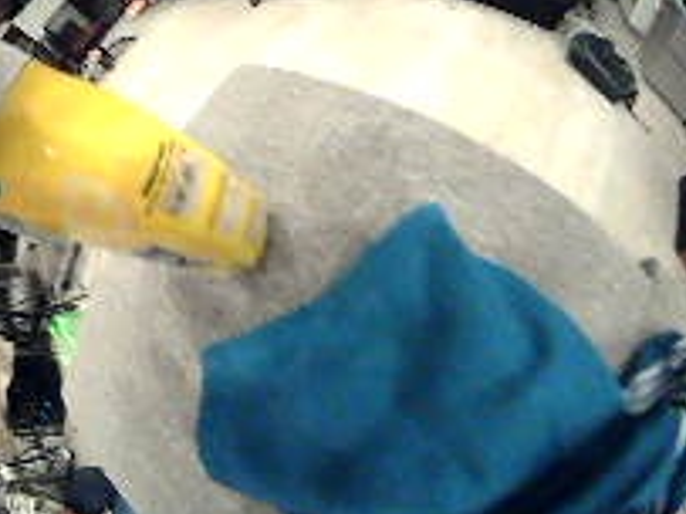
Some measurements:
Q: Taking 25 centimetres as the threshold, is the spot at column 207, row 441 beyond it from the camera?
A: nope
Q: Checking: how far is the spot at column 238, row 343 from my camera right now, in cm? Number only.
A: 12.2
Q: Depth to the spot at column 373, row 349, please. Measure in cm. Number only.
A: 10.0
